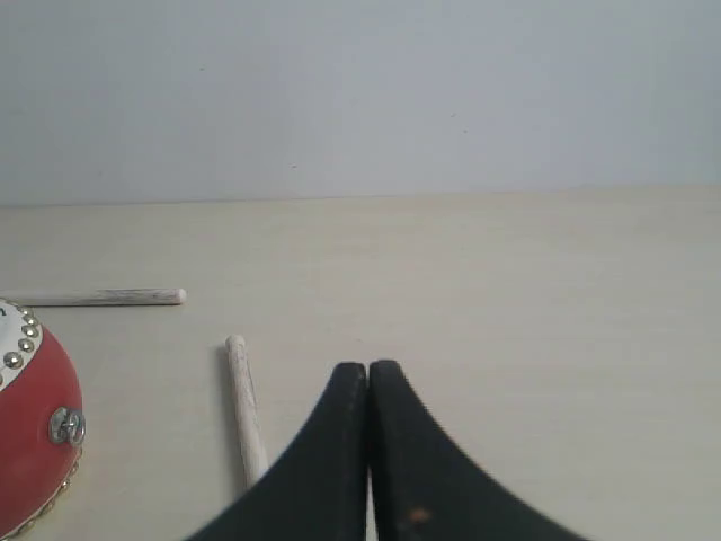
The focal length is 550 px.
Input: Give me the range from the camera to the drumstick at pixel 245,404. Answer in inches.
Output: I'd say 15.3 in.
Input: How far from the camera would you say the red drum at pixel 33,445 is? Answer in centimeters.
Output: Roughly 29.7 cm from the viewpoint.
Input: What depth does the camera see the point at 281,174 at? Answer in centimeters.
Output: 71.1 cm or so.
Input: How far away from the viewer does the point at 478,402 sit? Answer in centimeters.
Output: Its depth is about 38.4 cm.
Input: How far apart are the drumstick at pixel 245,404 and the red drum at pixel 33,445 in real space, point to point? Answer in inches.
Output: Around 5.1 in.
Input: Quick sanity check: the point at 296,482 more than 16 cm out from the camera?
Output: No.
